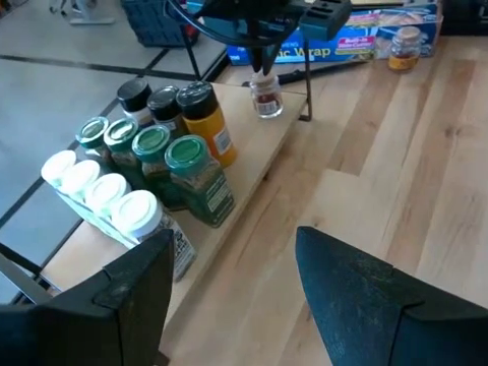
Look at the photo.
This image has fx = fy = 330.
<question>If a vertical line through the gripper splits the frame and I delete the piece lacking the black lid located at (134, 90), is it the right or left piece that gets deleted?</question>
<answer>Right.</answer>
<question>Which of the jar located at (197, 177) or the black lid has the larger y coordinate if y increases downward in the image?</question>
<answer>The jar.</answer>
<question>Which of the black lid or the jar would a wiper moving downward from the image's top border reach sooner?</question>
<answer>The black lid.</answer>
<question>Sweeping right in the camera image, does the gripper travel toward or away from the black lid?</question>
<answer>Away from.</answer>
